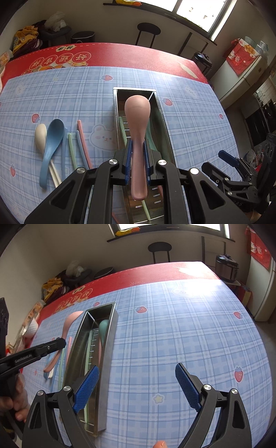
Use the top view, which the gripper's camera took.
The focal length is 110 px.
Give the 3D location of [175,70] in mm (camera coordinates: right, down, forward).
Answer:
(156, -180, 391)

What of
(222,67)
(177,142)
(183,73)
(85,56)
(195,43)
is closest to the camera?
(177,142)

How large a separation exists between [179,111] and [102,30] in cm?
111.2

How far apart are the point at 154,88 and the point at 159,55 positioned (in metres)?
0.24

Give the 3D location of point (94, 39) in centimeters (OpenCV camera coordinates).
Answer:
(-42.3, -73.9, 79.9)

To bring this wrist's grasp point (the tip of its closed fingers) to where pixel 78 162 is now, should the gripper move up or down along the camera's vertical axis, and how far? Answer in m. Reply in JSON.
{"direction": "down", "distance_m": 0.053}

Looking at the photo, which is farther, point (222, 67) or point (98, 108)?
point (222, 67)

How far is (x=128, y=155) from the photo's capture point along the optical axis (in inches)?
3.52

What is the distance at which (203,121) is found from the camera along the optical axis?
0.29 meters

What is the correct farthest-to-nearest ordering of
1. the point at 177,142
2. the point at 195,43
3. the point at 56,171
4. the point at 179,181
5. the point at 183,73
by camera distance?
the point at 195,43 > the point at 183,73 > the point at 177,142 > the point at 56,171 > the point at 179,181

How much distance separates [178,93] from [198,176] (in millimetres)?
299

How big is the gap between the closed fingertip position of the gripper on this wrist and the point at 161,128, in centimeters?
8.5

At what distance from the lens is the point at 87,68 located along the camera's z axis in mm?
279

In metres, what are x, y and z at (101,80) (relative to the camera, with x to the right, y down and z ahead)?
(-0.097, -0.092, 0.266)

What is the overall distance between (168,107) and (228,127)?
30.4cm

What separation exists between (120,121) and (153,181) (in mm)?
164

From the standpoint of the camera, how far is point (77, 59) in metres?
0.29

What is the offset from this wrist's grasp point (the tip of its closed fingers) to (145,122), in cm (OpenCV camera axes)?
(1.1, -2.6, 0.3)

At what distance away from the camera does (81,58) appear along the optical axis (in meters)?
0.30

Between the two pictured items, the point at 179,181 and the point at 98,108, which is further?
the point at 98,108

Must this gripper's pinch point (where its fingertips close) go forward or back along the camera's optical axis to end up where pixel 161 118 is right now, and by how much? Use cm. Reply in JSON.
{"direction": "forward", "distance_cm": 7.0}

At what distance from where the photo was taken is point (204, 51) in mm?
1111

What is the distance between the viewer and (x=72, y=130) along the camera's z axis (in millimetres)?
182

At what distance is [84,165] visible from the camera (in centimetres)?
15.7

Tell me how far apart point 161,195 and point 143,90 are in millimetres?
223

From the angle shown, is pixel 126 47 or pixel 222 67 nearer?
pixel 126 47

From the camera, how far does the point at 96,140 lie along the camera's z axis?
18.7cm
